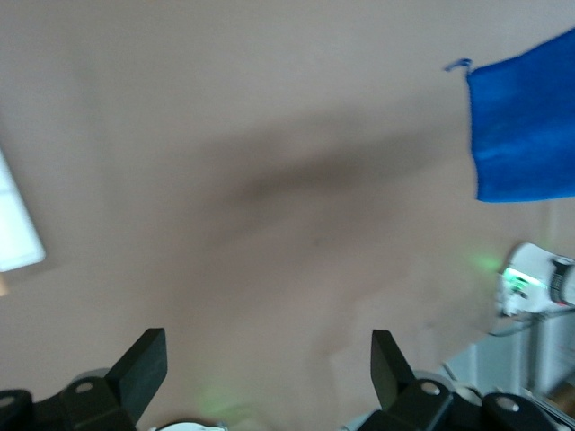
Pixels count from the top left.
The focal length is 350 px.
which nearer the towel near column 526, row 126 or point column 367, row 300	The towel near column 526, row 126
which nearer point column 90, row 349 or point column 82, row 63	Point column 82, row 63
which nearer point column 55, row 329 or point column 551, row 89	Point column 551, row 89
